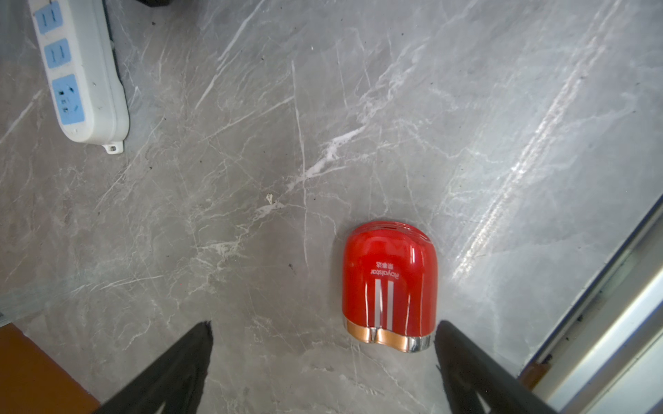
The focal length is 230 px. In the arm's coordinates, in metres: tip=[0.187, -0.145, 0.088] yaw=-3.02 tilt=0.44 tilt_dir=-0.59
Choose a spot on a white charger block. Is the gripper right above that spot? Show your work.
White charger block: pixel (70, 22)
Spot straight below the gripper: (351, 280)
Gap right in the image ≈ -0.215 m
Gap up in the image ≈ 0.160 m
Image right, in the arm's axes = (cos(yaw), sin(yaw)) = (cos(-3.02), sin(-3.02)) = (-0.993, -0.121)
Image up, in the arm's axes = (-sin(yaw), cos(yaw)) = (0.121, -0.993)
Move = gap right × image right + gap up × image up = -0.215 × (-0.993, -0.121) + 0.160 × (0.121, -0.993) = (0.233, -0.133) m
Target = tip + move = (0.187, -0.145) + (0.233, -0.133) = (0.420, -0.278) m
Distance to move = √(0.233² + (-0.133)²) = 0.268 m
Lined up (within 0.02 m)? 0.268 ≥ 0.02, so no
